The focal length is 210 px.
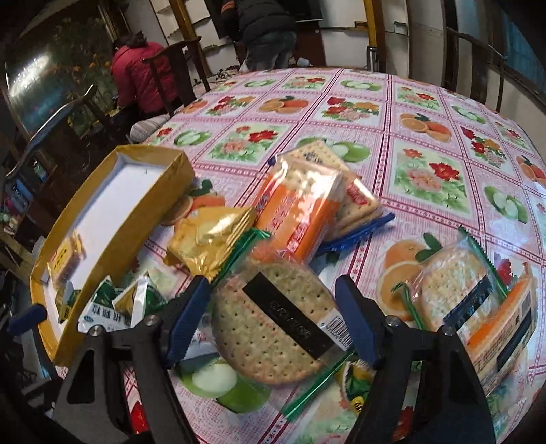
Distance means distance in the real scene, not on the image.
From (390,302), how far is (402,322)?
0.189 ft

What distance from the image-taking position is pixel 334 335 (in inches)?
3.57

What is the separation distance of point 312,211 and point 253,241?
0.141ft

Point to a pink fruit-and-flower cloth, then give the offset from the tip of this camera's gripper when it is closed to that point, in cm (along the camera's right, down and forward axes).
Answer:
[427,137], offset (20.5, -15.3, 7.3)

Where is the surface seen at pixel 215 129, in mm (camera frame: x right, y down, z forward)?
(-92, -159, 315)

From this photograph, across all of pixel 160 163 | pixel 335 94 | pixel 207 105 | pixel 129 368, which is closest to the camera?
pixel 129 368

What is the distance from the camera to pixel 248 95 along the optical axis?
0.380 m

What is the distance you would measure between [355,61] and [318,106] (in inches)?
79.64

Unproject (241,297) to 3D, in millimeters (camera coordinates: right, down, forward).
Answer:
(-15, 38, 104)

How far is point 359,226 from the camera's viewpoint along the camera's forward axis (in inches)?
5.50

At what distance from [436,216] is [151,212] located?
27.5 centimetres

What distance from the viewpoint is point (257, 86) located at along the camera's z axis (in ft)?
1.337

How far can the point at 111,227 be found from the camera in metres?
0.228

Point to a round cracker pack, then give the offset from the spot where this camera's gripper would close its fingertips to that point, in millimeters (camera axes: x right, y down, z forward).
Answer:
[273, 318], offset (0, 10, -31)

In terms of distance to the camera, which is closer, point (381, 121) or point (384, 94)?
point (381, 121)

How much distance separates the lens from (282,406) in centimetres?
9.5

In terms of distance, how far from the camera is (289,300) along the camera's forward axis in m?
0.099

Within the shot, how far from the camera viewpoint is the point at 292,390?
0.331 ft
